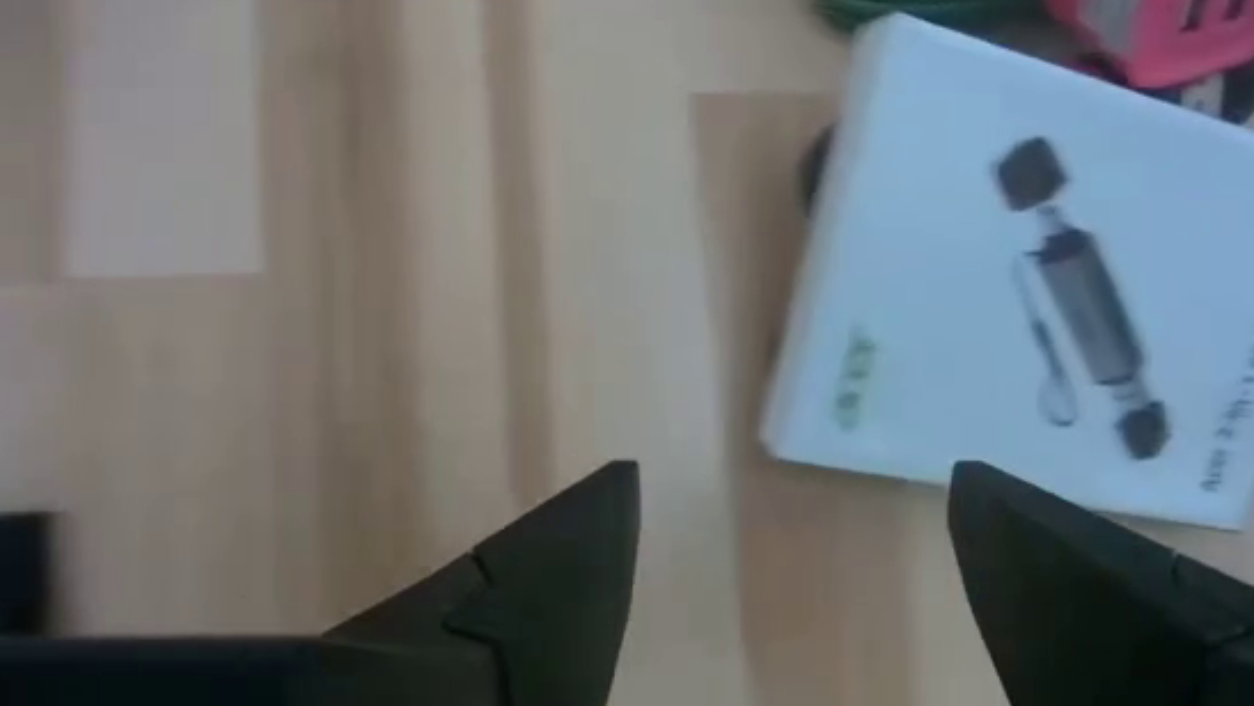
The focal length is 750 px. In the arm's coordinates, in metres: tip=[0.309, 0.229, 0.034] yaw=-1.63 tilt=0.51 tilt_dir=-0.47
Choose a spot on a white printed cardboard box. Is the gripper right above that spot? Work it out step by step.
White printed cardboard box: at (1078, 248)
Where the gripper would land: (725, 472)
Offset right in the picture ≈ 0.064 m
Offset up in the picture ≈ 0.044 m
Picture right, in the arm's axes = (cos(yaw), sin(yaw)) = (cos(-1.63), sin(-1.63)) = (-0.059, -0.998)
Picture up, in the arm's axes = (-sin(yaw), cos(yaw)) = (0.998, -0.059)
Move = offset right × picture right + offset up × picture up = 0.064 × (-0.059, -0.998) + 0.044 × (0.998, -0.059) = (0.040, -0.066) m
New position = tip + move = (0.309, 0.229) + (0.040, -0.066) = (0.349, 0.163) m
Length of the move = √(0.040² + (-0.066)²) = 0.077 m
Lined up (within 0.02 m)? 0.077 ≥ 0.02, so no
